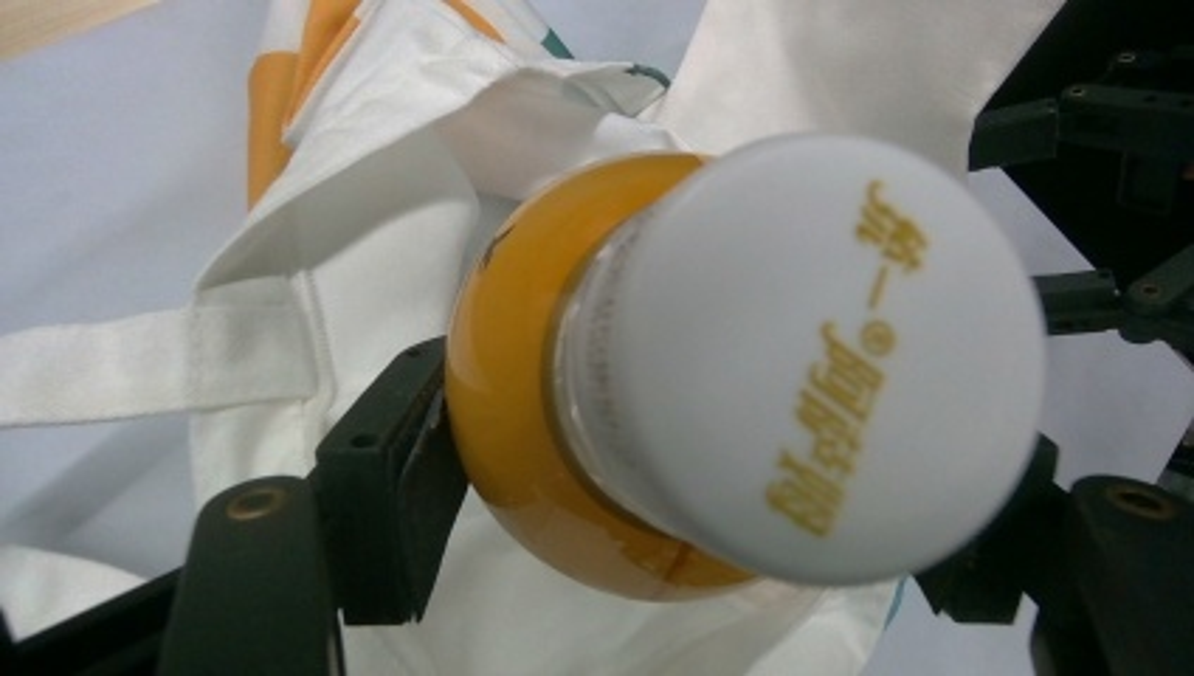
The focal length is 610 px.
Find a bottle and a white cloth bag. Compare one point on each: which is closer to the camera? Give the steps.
Bottle: at (747, 330), depth ≈ 4.5 cm
White cloth bag: at (353, 212), depth ≈ 18.1 cm
Compare the depths: 4.5 < 18.1
Closer: bottle
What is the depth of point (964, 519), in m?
0.046
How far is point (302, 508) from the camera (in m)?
0.065
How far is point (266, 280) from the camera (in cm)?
15.9
